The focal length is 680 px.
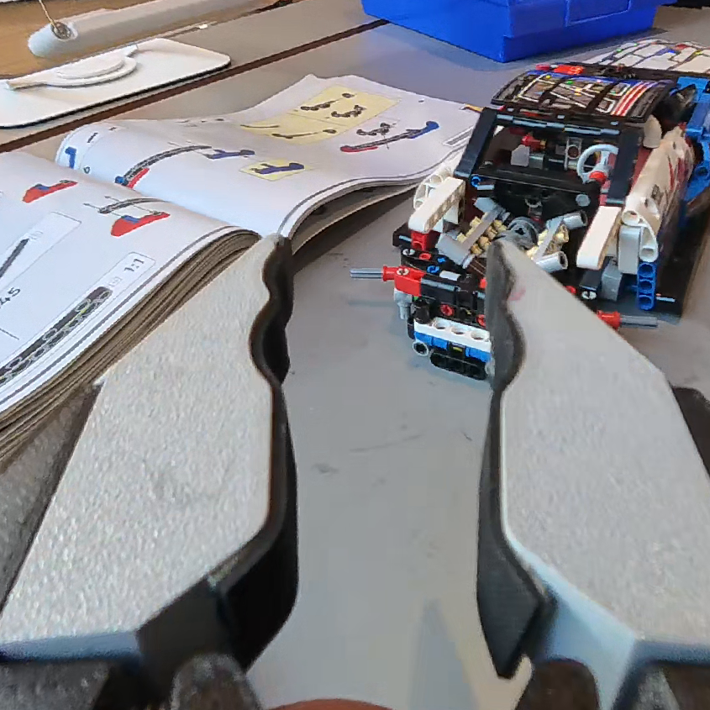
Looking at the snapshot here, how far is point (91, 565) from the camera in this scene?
0.073 meters

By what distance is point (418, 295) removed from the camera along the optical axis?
0.283 meters

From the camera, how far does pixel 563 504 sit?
0.250ft

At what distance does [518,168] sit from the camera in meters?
0.292

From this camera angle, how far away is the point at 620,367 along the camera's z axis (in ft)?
0.311

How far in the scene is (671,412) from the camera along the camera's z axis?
0.087 m

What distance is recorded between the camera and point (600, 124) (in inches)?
11.33

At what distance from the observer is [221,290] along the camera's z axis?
0.374 feet
